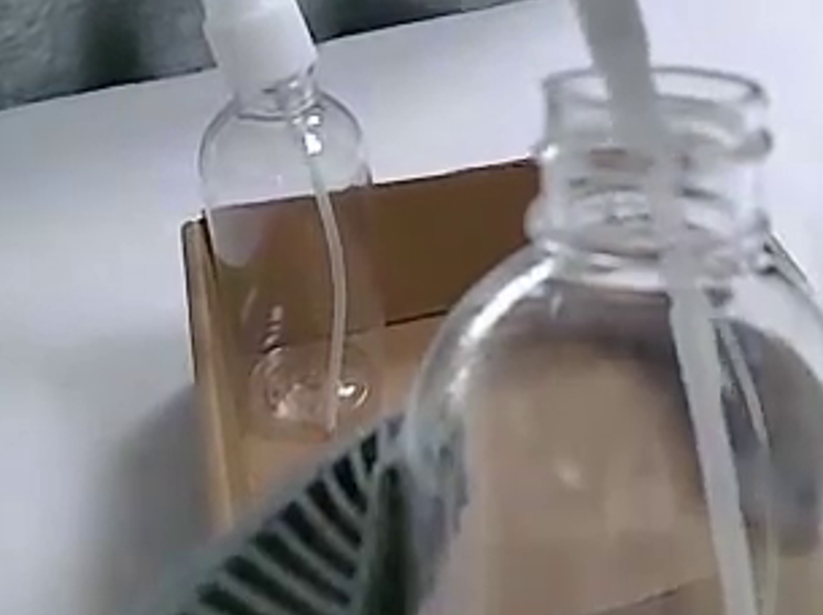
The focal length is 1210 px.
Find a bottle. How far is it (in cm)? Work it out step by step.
Position in the image: (281, 152)
Endpoints: (202, 172), (365, 155)
Span in pixels = sqrt((365 - 202)^2 + (172 - 155)^2) = 164 px
Physical span: about 4.4 cm
Depth = focal length * physical span / span in pixels = 1210 * 4.4 / 164 = 32.5 cm
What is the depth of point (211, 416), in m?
0.299
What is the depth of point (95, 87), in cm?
55.8
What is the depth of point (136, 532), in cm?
35.1
